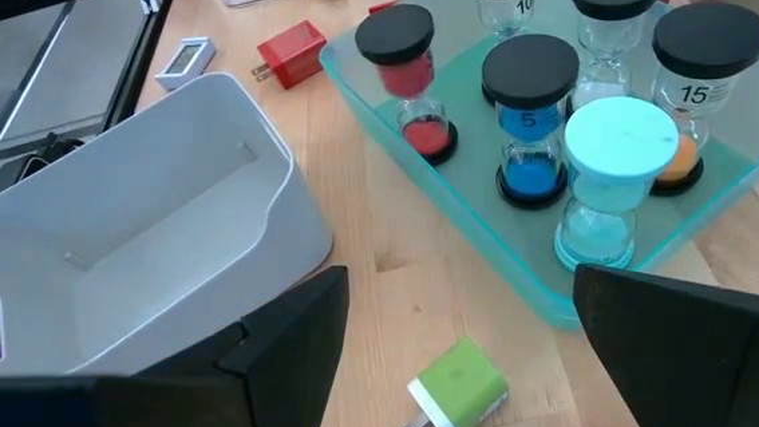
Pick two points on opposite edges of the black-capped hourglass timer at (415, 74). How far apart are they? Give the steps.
Real span ≈ 10.6 cm
Edges: (383, 10), (453, 150)
Apparent span = √((453 - 383)² + (150 - 10)²) = 157 px
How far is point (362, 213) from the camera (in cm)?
30.7
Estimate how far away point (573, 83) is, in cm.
20.1
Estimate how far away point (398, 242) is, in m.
0.288
